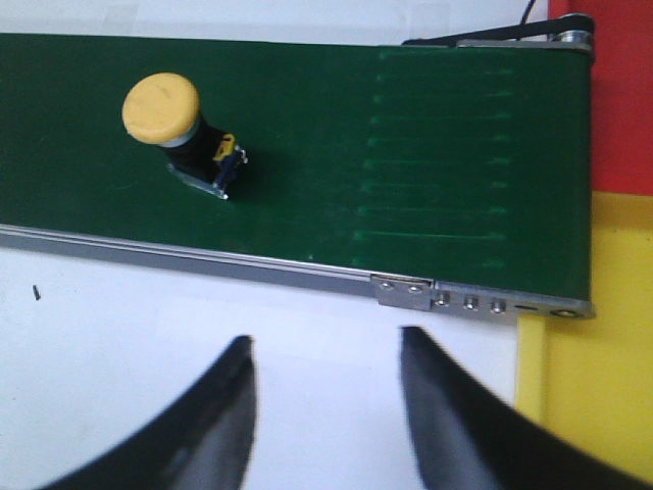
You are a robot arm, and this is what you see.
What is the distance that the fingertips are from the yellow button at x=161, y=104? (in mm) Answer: 176
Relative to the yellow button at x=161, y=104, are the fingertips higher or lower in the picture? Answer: lower
